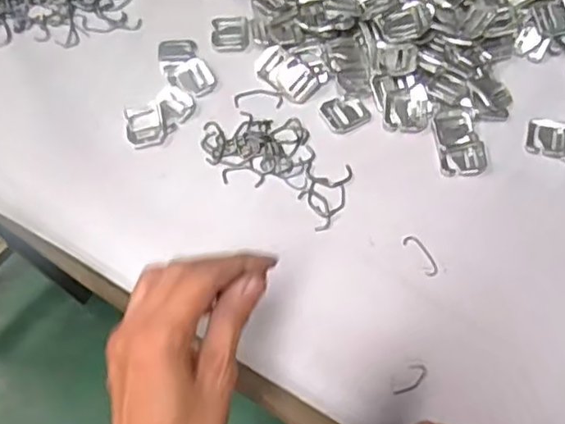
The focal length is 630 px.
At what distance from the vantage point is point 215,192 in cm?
48.2

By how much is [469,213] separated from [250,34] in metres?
0.236

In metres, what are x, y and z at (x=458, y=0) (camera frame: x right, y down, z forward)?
(0.144, -0.173, 0.514)

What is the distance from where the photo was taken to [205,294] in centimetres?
30.5

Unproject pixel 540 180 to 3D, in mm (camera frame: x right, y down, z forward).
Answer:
(195, -24, 464)

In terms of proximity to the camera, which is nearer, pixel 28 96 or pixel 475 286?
pixel 475 286

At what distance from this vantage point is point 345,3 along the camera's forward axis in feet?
1.725

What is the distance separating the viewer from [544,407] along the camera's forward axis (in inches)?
15.45

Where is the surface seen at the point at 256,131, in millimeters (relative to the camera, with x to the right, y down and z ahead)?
(-20, -63, 500)

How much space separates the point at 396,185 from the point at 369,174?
0.023 m

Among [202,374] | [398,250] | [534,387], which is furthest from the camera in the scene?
[398,250]

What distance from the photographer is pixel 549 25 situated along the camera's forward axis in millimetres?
508

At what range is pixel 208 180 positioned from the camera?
0.486 meters

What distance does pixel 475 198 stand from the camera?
1.509 ft

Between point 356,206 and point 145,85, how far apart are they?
200 millimetres

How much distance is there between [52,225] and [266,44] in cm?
22.1

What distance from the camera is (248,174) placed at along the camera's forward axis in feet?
1.591

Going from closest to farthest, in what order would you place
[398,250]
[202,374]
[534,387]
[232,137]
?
[202,374] → [534,387] → [398,250] → [232,137]

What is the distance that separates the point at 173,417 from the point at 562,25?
0.434 m

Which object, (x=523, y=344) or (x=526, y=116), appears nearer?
(x=523, y=344)

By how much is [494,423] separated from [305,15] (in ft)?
1.139

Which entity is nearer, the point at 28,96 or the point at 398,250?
the point at 398,250

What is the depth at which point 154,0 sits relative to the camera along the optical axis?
0.566 metres
